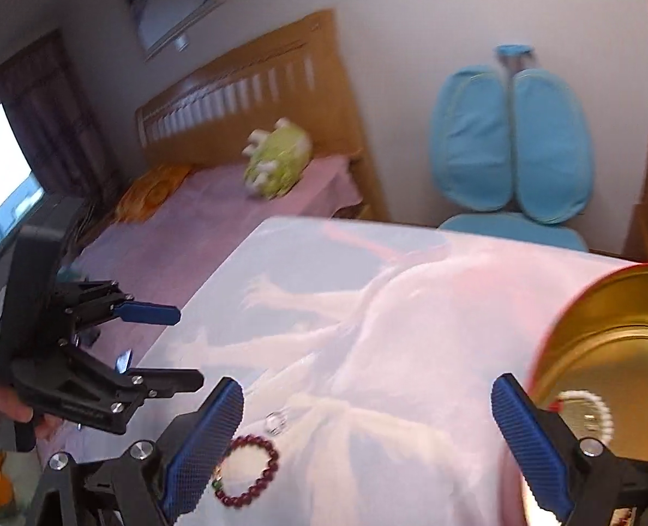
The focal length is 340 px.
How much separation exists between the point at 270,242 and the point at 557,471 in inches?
19.03

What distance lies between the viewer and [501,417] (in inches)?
3.64

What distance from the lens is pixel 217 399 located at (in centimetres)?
9.8

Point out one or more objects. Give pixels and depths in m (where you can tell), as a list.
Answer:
- white bracelet (584, 411)
- green toy (279, 158): 1.101 m

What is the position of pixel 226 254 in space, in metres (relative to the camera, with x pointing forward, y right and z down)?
(1.020, -0.307, -0.028)

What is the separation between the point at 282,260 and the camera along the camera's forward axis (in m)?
0.46

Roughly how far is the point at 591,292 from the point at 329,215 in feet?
3.36

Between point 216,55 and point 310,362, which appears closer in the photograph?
point 310,362

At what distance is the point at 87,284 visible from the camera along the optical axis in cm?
23.8

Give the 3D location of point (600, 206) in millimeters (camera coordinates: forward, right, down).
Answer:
(901, 998, -232)

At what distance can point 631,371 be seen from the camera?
17.3 cm

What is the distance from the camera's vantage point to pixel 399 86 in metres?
1.07

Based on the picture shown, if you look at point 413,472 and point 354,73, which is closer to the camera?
point 413,472

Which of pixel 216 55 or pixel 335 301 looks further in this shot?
pixel 216 55

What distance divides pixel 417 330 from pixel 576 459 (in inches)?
9.69

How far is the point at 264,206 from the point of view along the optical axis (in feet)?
3.85

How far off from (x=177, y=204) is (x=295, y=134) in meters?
0.80

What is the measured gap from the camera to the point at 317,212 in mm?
1112
